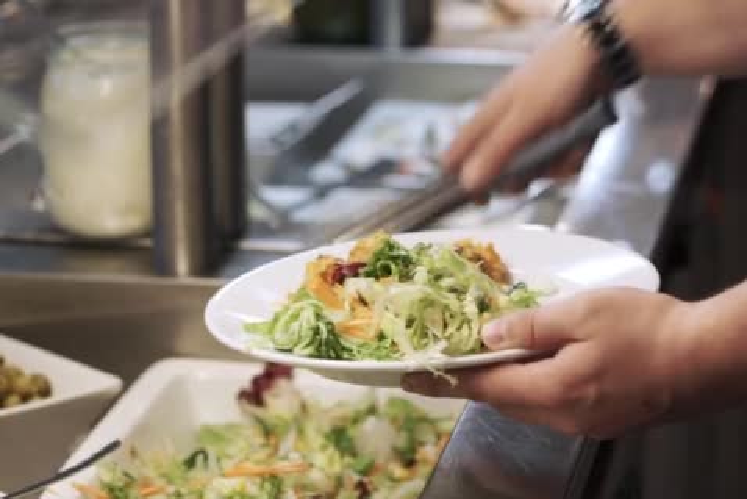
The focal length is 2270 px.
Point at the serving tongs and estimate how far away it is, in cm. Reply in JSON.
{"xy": [513, 171], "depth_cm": 162.6}
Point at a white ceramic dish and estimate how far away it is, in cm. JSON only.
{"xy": [514, 251], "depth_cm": 141.0}
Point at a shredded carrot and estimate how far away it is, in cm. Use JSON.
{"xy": [266, 470], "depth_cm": 144.9}
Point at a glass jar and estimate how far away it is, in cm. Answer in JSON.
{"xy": [97, 130], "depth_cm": 161.5}
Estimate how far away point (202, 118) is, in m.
1.598
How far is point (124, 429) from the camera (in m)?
1.479
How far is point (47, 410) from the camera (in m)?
1.449
